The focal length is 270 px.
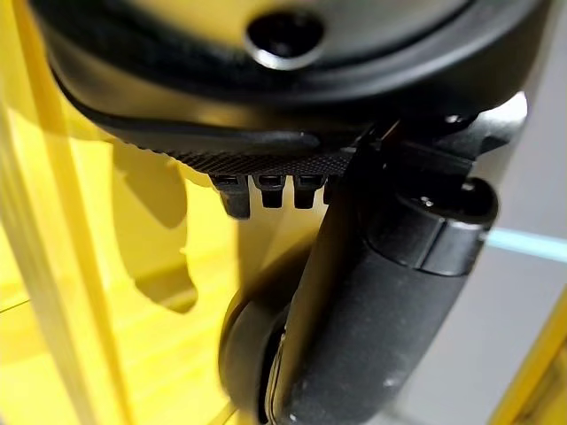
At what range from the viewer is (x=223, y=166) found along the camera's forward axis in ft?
0.270

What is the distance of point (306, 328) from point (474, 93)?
2.42 inches

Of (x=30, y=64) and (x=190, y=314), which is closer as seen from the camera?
(x=30, y=64)

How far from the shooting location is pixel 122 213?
0.458ft

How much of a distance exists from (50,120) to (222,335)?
0.187 metres

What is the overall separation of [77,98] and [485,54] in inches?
3.05

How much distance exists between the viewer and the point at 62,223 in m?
0.122

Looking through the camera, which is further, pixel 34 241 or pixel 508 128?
pixel 34 241

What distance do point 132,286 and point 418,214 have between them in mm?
161

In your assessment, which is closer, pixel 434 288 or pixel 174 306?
pixel 434 288

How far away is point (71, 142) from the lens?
11.5 cm

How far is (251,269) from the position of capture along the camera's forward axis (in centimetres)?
23.3

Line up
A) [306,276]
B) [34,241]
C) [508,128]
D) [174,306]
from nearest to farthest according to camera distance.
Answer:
1. [508,128]
2. [306,276]
3. [34,241]
4. [174,306]

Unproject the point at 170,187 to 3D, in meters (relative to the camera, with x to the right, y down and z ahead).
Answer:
(-0.074, -0.022, 0.157)

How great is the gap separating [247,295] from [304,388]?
6.92 inches

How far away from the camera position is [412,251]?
5.2cm

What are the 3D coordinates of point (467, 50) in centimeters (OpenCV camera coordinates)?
(2.6, -2.6, 4.1)

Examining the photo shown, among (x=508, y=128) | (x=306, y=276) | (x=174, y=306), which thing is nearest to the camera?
(x=508, y=128)

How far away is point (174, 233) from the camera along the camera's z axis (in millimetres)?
167

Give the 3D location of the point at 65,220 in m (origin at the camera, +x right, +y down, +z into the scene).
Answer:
(-0.106, -0.002, 0.123)

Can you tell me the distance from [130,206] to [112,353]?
0.088m

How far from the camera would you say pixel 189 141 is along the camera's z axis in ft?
0.204

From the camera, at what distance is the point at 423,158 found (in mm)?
55
